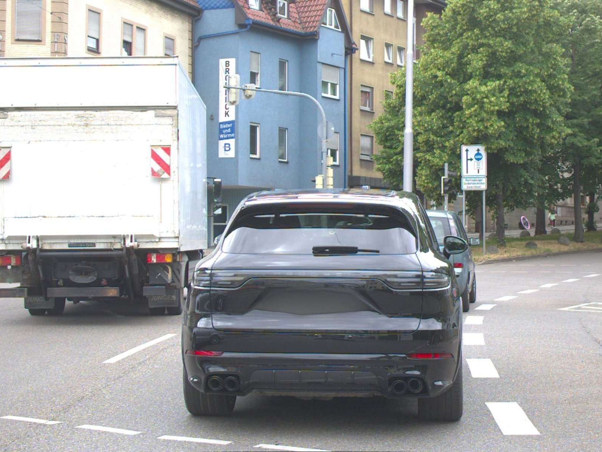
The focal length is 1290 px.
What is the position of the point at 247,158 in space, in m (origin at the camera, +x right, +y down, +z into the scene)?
(-2.43, -3.07, 58.68)

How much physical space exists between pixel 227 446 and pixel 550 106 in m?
39.0

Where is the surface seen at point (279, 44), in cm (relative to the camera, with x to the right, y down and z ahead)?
(-101, -852, 6084)

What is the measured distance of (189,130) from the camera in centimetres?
1711

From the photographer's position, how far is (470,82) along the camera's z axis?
47.4m

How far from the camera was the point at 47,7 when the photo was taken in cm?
4873

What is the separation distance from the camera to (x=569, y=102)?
47.6m

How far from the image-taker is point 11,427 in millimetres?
8969

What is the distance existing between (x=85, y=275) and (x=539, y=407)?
26.4 feet

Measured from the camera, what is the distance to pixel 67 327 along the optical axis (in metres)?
16.8

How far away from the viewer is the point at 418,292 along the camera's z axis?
324 inches

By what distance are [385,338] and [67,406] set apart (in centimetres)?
303

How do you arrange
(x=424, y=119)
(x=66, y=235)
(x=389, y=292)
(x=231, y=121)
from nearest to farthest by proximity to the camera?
(x=389, y=292) → (x=66, y=235) → (x=424, y=119) → (x=231, y=121)

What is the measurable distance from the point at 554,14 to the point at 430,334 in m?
38.8

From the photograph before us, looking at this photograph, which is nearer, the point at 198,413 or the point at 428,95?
the point at 198,413

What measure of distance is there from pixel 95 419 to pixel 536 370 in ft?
15.9

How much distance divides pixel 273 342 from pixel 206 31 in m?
52.4

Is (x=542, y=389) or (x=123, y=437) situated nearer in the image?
(x=123, y=437)

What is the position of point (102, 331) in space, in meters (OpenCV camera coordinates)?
(-2.52, 1.33, 16.36)

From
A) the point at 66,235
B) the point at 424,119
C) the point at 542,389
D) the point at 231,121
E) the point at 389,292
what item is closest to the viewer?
the point at 389,292

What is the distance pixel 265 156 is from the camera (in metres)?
59.9

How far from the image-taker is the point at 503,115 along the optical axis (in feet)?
148

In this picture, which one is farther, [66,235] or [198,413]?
[66,235]
